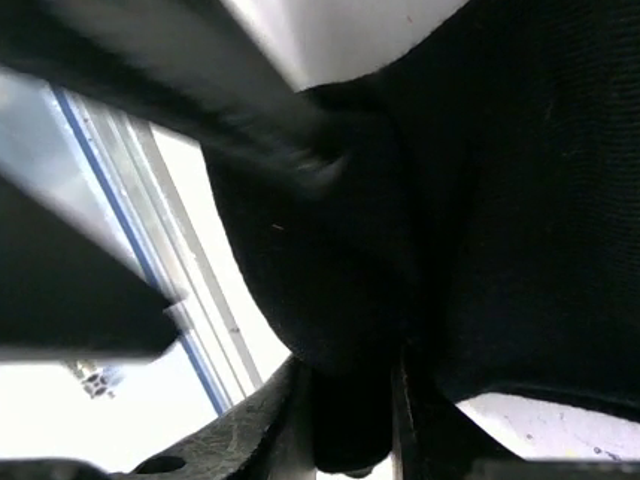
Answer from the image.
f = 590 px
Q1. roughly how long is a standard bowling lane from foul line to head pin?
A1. It's about 18 meters, or 60 feet.

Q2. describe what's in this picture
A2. A close-up wrist camera view of dark gripper fingers at a piece of black fabric over a bright white surface, with a blue and grey strip off to the left.

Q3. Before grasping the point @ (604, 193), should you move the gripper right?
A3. Yes

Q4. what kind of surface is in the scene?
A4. a bright white surface

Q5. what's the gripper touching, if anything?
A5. black fabric, it looks like

